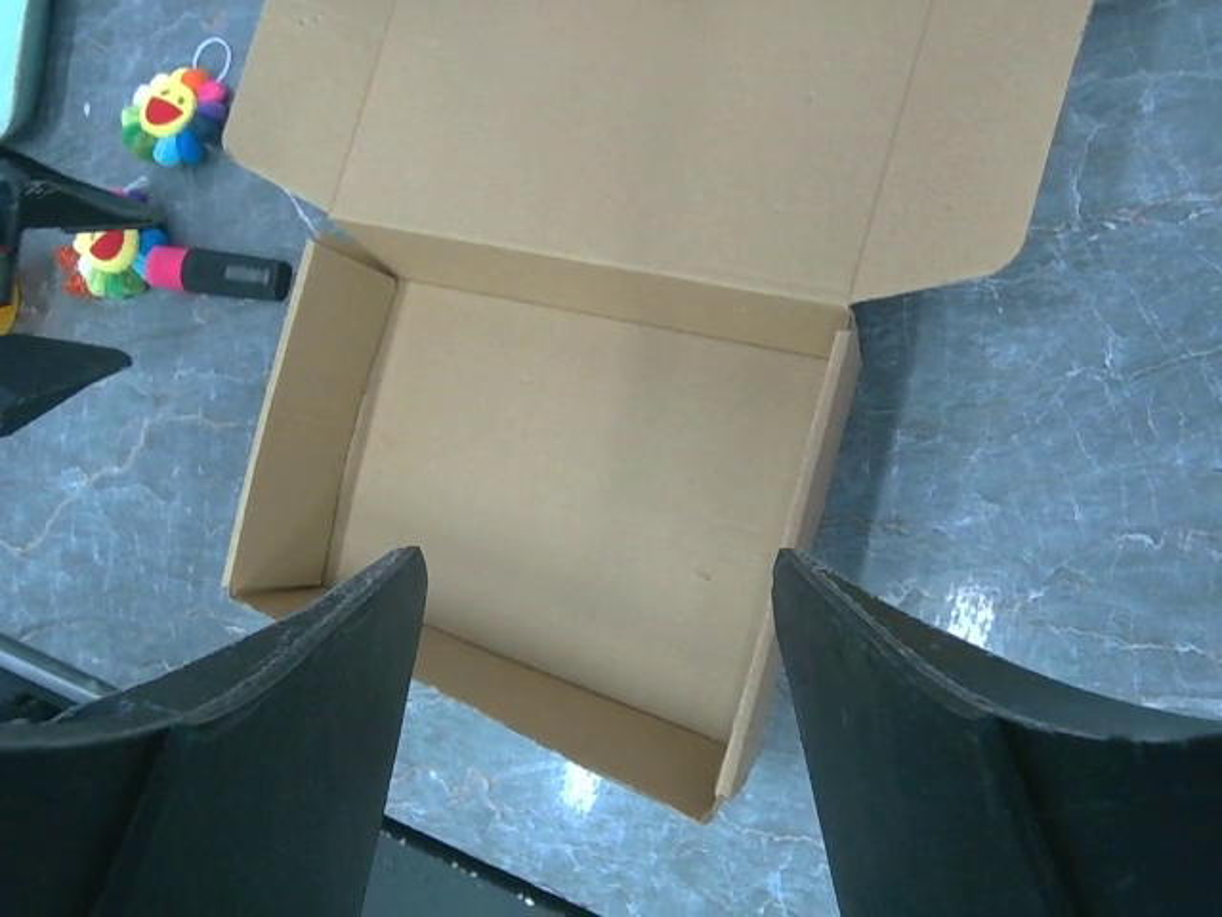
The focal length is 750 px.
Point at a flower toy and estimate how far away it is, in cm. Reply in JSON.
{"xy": [176, 115], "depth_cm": 46.4}
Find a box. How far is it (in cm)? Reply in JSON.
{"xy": [566, 373], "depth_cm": 37.6}
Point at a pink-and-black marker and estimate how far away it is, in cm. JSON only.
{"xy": [201, 272], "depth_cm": 45.2}
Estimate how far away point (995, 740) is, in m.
0.066
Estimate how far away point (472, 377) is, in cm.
39.5
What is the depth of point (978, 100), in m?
0.250
